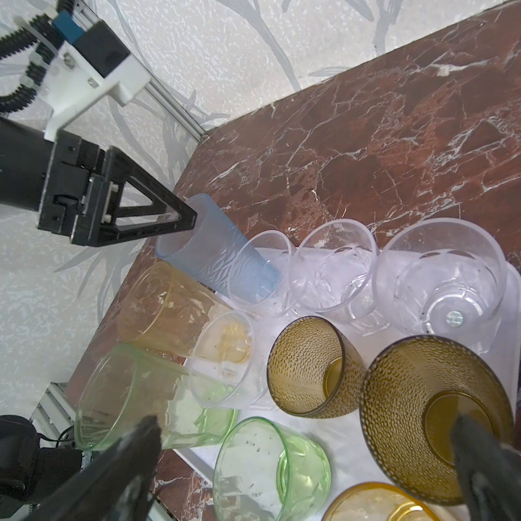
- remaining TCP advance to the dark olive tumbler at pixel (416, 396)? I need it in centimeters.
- Ignoring sideways offset, the dark olive tumbler at pixel (416, 396) is ahead of the fingertips along the gripper's pointing direction by 9.7 centimeters.
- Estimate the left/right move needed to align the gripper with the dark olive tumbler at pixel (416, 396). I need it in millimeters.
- Lining my fingers up with the dark olive tumbler at pixel (416, 396) takes a sideways move of 90 millimeters to the right.
